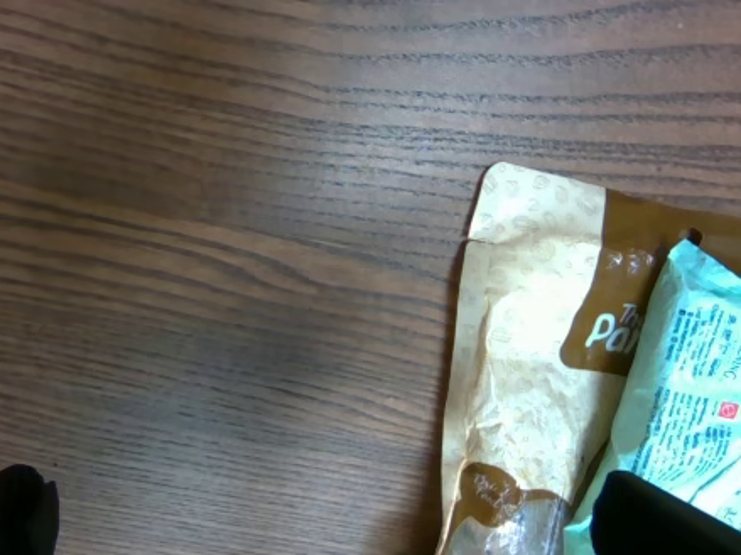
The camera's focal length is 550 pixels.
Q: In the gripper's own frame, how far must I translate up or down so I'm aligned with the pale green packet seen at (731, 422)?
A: Move the gripper 3.9 cm down.
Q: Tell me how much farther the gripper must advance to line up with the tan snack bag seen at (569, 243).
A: 10.7 cm along the approach axis.
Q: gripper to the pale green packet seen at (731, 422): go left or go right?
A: The answer is right.
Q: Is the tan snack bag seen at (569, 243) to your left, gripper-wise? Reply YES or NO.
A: NO
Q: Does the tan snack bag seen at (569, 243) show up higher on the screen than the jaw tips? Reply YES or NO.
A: YES.
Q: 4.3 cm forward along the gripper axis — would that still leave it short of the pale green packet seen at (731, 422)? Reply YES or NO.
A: YES
